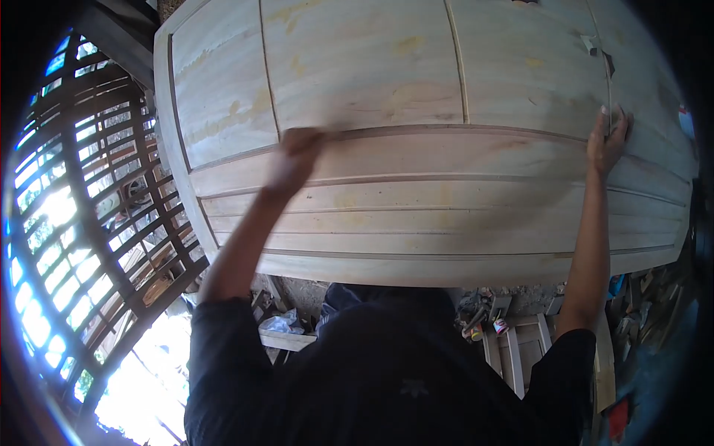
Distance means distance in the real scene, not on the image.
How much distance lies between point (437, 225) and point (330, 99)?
0.299m

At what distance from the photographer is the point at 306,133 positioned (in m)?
0.330

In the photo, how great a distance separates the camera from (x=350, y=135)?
36.3 centimetres

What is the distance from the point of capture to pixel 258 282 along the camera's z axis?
203.7 cm

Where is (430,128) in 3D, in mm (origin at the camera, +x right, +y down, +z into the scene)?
(113, -165, 332)

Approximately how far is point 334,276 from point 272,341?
4.573 feet

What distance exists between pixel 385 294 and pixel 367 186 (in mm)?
246

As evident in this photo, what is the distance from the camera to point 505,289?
1.403 meters

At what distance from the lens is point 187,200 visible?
0.566 m

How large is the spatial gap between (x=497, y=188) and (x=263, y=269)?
593 millimetres

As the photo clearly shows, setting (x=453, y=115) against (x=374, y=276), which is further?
(x=374, y=276)

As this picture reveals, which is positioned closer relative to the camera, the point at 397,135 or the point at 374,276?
the point at 397,135

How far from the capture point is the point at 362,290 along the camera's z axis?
0.529 m

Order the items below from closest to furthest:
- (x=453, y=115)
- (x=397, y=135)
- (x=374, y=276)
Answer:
(x=453, y=115) → (x=397, y=135) → (x=374, y=276)

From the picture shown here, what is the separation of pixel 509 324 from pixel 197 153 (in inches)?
84.73

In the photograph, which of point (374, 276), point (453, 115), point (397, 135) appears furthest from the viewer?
point (374, 276)

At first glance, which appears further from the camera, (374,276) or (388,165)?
(374,276)

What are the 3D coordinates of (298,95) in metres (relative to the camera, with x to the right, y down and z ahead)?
(-0.110, -0.238, 0.344)

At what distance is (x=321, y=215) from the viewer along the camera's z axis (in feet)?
1.536

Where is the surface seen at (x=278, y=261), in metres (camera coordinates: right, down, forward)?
(-0.211, 0.082, 0.561)

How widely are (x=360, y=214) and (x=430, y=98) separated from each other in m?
0.250

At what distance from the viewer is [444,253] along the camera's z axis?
44.5 cm

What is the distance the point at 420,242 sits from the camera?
44.4cm
